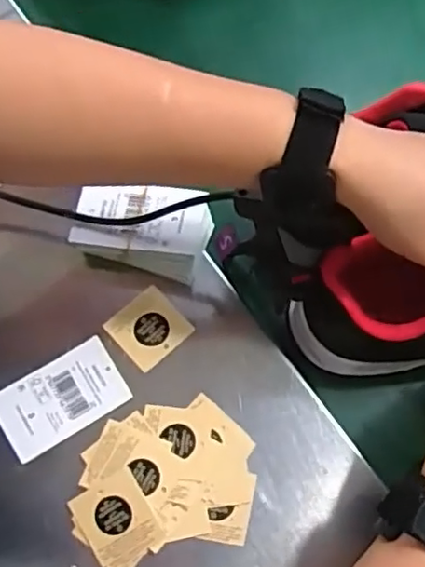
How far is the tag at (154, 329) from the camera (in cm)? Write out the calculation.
Endpoints: (122, 351), (173, 305)
Physical size ~ 4.6 cm
Size in pixels = sqrt((173 - 122)**2 + (351 - 305)**2) = 69 px
Focal length ~ 610 px
Distance from the camera = focal length * physical size / size in pixels = 610 * 4.6 / 69 = 40.7 cm
